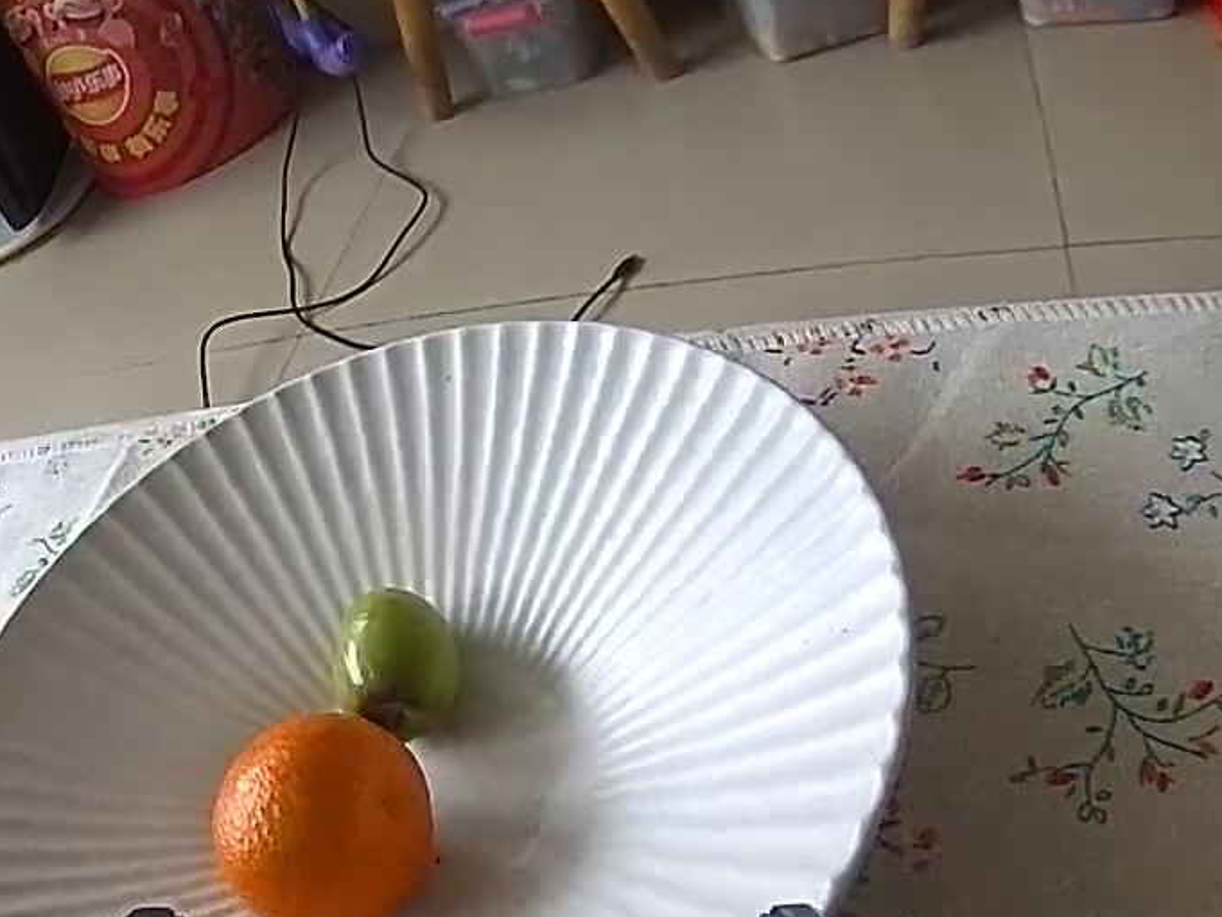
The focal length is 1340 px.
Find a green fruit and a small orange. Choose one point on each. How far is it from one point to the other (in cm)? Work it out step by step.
Green fruit: at (397, 661), depth ≈ 26.9 cm
Small orange: at (318, 808), depth ≈ 23.7 cm
Gap in the image plane ≈ 2.8 cm
Depth gap = 26.9 − 23.7 = 3.2 cm
Distance = √(gap in the image plane² + depth gap²) = √(2.8² + 3.2²) = 4.3 cm
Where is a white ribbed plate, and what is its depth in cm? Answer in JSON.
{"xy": [666, 573], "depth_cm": 26.4}
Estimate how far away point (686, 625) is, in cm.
25.5
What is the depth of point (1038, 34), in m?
0.964
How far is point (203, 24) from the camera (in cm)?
121.0
